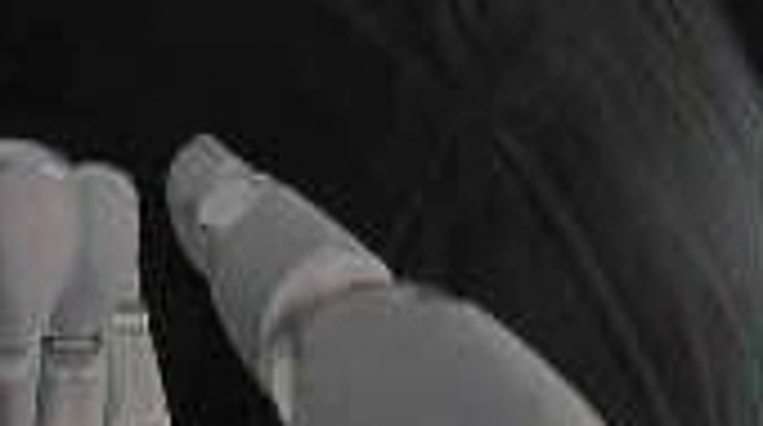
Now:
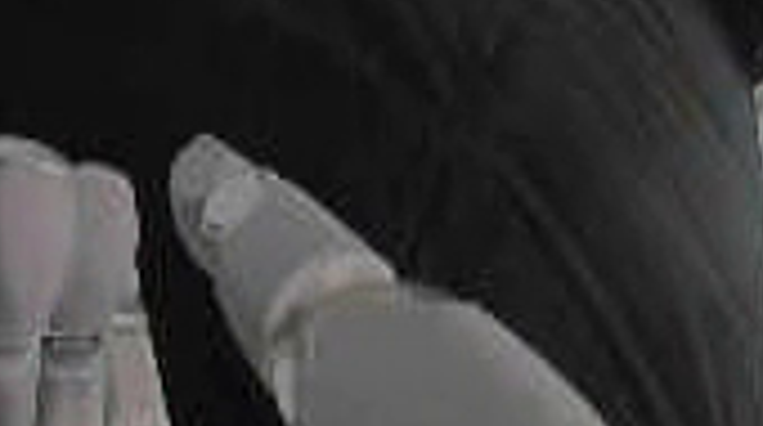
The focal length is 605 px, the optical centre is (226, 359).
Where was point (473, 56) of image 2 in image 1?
[489, 36]
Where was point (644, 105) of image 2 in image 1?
[655, 102]
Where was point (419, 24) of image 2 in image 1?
[437, 0]
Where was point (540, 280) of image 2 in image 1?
[545, 264]
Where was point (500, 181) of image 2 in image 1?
[510, 163]
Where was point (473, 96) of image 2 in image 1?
[487, 76]
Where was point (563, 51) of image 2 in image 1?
[578, 41]
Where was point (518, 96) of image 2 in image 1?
[531, 80]
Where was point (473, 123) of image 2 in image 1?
[486, 102]
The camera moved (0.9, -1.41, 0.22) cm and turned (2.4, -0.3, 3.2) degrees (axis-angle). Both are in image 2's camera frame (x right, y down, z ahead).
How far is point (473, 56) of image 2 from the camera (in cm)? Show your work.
In image 1: (489, 36)
Lens distortion: too large to triangulate
Estimated depth ≈ 105.6 cm
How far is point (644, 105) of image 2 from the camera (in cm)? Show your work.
In image 1: (655, 102)
Lens distortion: too large to triangulate
Estimated depth ≈ 136.2 cm
